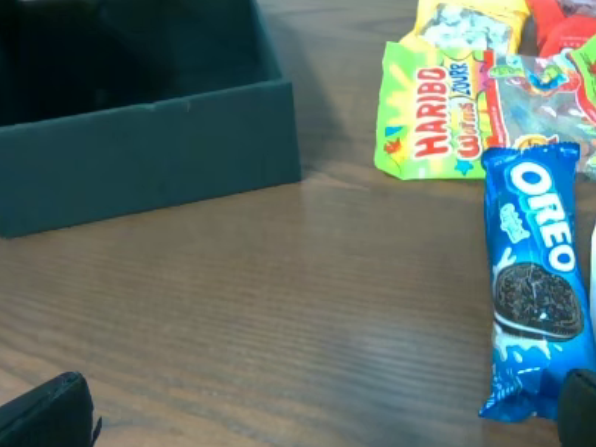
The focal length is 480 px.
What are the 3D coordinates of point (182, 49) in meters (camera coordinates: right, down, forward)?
(-0.096, -0.145, 0.404)

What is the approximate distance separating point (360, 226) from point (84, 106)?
0.269 m

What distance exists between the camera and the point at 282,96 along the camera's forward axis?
0.280m

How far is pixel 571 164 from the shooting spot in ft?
0.843

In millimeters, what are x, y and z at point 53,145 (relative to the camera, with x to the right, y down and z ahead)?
(-137, -44, 275)

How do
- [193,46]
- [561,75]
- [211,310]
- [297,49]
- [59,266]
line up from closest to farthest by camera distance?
1. [211,310]
2. [59,266]
3. [561,75]
4. [193,46]
5. [297,49]

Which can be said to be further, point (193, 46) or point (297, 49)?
point (297, 49)

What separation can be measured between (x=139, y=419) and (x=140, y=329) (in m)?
0.051

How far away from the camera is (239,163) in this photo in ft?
1.021

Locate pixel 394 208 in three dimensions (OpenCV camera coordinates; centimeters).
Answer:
(6.4, -1.0, 31.2)

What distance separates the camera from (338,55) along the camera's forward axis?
45.8cm

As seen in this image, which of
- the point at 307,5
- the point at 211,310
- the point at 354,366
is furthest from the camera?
the point at 307,5

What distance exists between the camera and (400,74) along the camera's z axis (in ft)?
1.247

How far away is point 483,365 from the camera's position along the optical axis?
23.3cm

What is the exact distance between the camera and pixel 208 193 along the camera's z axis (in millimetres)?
326

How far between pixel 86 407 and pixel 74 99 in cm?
37.4

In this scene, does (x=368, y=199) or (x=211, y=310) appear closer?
(x=211, y=310)

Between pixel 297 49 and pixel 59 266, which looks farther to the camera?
pixel 297 49

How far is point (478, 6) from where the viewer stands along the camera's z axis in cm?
44.3

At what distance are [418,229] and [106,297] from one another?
191 mm

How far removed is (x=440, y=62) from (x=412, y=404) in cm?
28.0

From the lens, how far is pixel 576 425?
0.278ft

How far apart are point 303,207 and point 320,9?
0.310 meters
